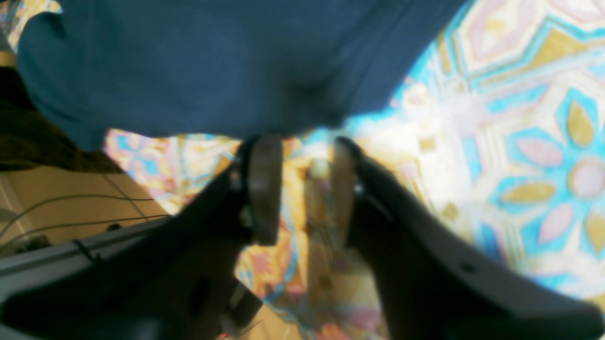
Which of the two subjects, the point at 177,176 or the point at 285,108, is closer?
the point at 285,108

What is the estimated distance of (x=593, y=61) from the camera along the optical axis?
98 millimetres

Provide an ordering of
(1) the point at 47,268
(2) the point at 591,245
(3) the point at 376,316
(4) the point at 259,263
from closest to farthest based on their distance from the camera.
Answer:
(2) the point at 591,245 → (3) the point at 376,316 → (4) the point at 259,263 → (1) the point at 47,268

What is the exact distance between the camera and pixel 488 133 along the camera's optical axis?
114 millimetres

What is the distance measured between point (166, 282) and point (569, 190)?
0.476ft

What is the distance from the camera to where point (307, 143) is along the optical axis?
145 mm

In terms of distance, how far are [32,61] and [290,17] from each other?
19.3cm

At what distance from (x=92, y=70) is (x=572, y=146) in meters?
0.272

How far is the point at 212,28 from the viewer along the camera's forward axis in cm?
15.3

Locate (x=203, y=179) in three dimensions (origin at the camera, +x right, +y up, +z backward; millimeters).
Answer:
(-72, -7, -189)

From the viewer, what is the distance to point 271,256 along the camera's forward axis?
164 mm

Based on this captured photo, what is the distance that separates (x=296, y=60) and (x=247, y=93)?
0.110 feet

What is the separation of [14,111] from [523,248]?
0.978 meters

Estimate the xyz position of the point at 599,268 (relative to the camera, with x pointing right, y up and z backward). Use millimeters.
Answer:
(116, -39, -99)

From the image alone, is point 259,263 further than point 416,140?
Yes

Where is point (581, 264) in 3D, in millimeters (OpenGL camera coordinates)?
(111, -37, -101)

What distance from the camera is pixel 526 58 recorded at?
4.21 inches

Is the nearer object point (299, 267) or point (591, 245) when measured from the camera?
point (591, 245)

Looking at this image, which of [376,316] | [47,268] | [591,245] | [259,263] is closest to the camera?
[591,245]

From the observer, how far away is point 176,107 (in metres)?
0.163

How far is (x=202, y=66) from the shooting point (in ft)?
0.514

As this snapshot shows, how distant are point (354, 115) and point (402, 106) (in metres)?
0.024

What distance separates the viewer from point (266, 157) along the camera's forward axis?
0.092 metres
